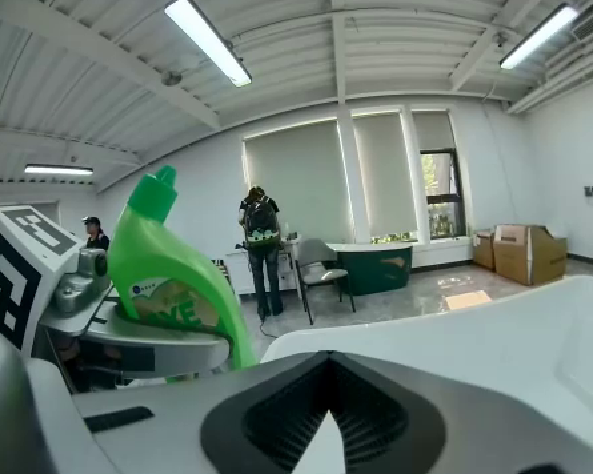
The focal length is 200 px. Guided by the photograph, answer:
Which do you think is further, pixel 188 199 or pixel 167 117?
pixel 188 199

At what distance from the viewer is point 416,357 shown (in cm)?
40.5

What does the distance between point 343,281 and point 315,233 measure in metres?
1.03

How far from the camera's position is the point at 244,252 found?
276.2 centimetres

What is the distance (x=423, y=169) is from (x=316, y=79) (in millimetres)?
1979

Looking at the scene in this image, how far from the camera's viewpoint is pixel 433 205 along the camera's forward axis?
2655 millimetres

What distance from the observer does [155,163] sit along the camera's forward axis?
11.114 ft

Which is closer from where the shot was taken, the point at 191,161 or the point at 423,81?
the point at 423,81

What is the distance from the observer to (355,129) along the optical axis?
107.16 inches

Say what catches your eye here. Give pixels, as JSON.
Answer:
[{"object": "bottle", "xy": [168, 277]}, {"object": "tub", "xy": [539, 332]}]

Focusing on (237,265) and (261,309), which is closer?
(261,309)

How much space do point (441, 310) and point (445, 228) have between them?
1.81m

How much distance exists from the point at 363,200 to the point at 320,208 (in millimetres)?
635

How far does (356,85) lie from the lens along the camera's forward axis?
235.4cm

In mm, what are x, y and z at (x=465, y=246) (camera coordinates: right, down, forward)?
(2454, 101, 2310)

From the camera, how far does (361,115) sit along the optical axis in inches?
105.49

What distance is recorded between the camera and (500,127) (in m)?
2.00

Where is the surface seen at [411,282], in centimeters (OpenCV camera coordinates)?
(141.6, 56.2, 219.0)
